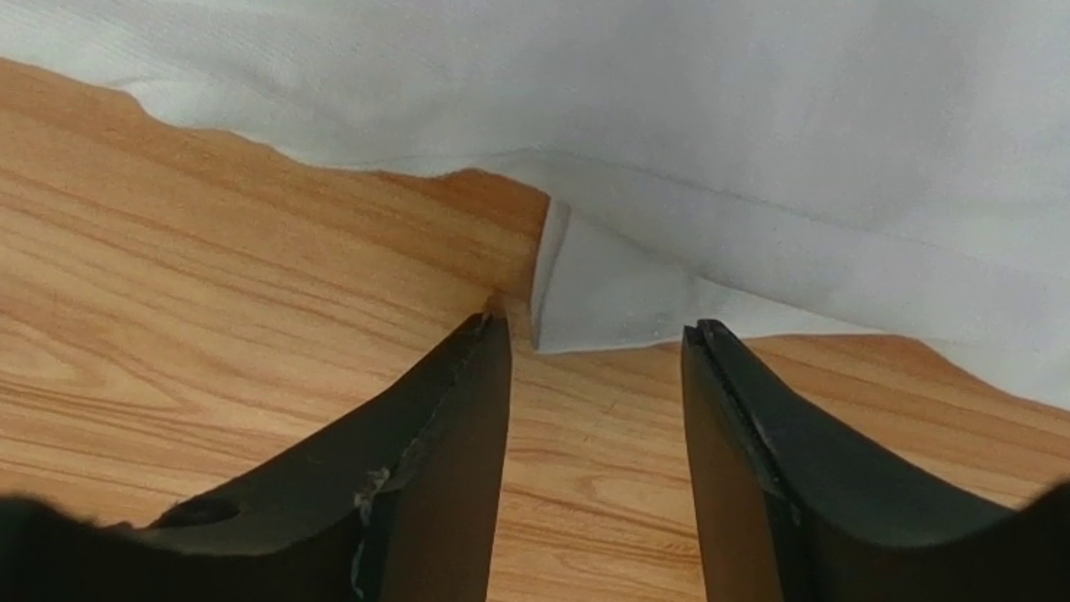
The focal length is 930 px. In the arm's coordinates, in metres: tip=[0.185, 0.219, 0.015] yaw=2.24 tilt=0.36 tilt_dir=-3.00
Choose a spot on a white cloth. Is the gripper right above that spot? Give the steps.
White cloth: at (972, 26)
Going straight down, the gripper lands at: (585, 323)
Offset right in the picture ≈ 0.059 m
Offset up in the picture ≈ 0.047 m
Picture right, in the arm's axes = (cos(yaw), sin(yaw)) = (cos(2.24), sin(2.24)) = (-0.620, 0.784)
Picture up, in the arm's axes = (-sin(yaw), cos(yaw)) = (-0.784, -0.620)
Move = offset right · picture right + offset up · picture up = 0.059 · (-0.620, 0.784) + 0.047 · (-0.784, -0.620) = (-0.073, 0.017) m
New position = tip + move = (0.185, 0.219) + (-0.073, 0.017) = (0.112, 0.236) m
Length of the move = √((-0.073)² + 0.017²) = 0.075 m
Lined up (within 0.02 m)? 0.075 ≥ 0.02, so no
